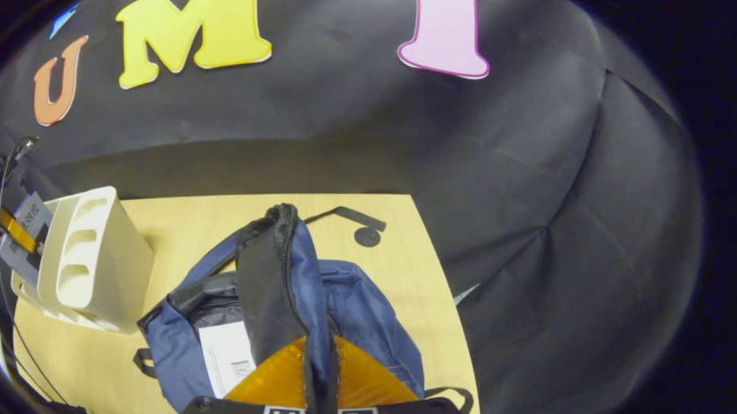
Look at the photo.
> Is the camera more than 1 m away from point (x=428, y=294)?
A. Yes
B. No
B
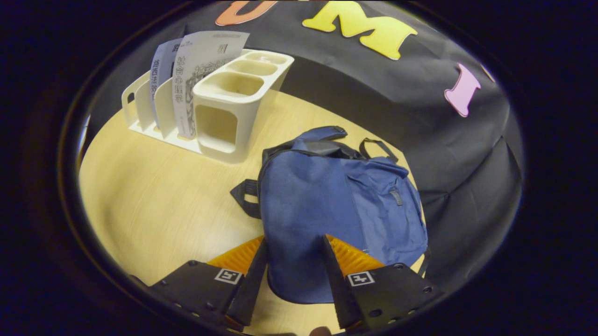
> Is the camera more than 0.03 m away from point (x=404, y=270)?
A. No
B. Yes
B
